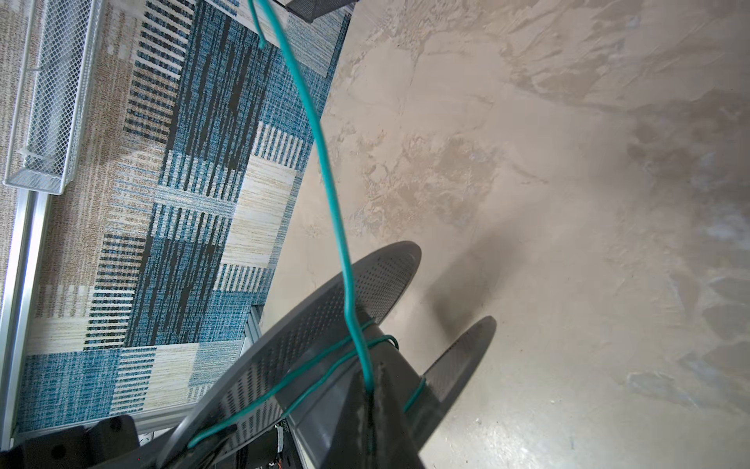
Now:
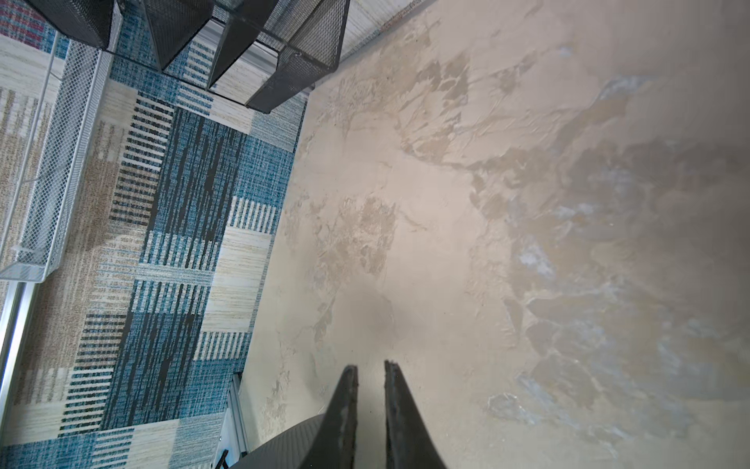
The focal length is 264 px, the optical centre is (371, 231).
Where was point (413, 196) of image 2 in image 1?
[528, 141]
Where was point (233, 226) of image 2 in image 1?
[258, 156]
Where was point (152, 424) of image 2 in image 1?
[173, 345]
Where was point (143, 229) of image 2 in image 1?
[162, 147]
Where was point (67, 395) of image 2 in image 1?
[89, 312]
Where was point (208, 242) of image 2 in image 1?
[230, 170]
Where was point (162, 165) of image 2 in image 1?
[182, 73]
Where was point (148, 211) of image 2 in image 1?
[167, 126]
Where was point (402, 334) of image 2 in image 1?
[499, 293]
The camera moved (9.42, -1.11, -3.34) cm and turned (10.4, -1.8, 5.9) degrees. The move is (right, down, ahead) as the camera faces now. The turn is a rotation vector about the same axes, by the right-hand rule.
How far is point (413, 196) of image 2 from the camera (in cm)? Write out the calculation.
Same point in image 1: (528, 141)
Lens distortion: small
Without the rotation = (528, 141) rotated by (-10.4, 1.8, -5.9) degrees = (524, 175)
Disparity in x = 524 - 413 = 111 px
Pixels from centre = 524 - 371 = 153 px
Depth = (focal length * move right - pixels from centre * move ahead) / disparity = (264 * 9.42 - 153 * (-3.34)) / 111 = (2486.88 - (-511.02)) / 111 = 2997.9 / 111 = 27.0 cm
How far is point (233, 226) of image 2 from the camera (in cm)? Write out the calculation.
Same point in image 1: (258, 156)
Lens distortion: small
Without the rotation = (258, 156) rotated by (-10.4, 1.8, -5.9) degrees = (266, 217)
Disparity in x = 266 - 233 = 33 px
Pixels from centre = 266 - 371 = -105 px
Depth = (focal length * move right - pixels from centre * move ahead) / disparity = (264 * 9.42 - (-105) * (-3.34)) / 33 = (2486.88 - 350.7) / 33 = 2136.18 / 33 = 64.7 cm
